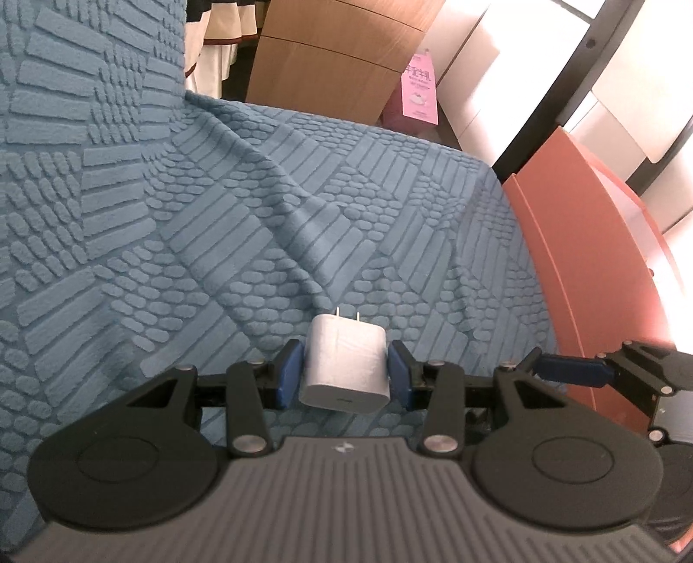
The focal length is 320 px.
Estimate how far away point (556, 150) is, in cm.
28.5
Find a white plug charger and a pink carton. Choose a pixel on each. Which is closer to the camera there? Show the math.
White plug charger: pixel (345, 366), depth: about 13.8 cm
Pink carton: pixel (410, 112), depth: about 101.4 cm
Compare the depths: 13.8 < 101.4
Closer to the camera: white plug charger
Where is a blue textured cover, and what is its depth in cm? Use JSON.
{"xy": [167, 229], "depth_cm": 19.4}
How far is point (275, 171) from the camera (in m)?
0.237
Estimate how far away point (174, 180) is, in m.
0.214
